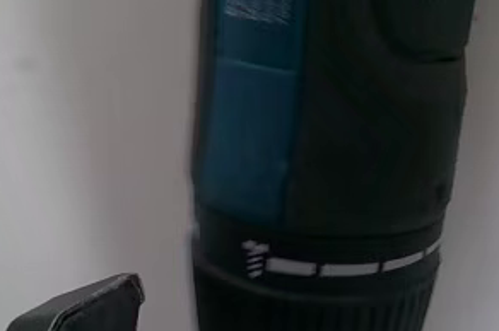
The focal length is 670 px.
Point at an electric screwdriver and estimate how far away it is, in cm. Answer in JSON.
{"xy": [337, 142], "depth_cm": 8.4}
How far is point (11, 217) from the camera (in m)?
0.142
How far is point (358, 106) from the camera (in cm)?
8.2
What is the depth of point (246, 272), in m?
0.093
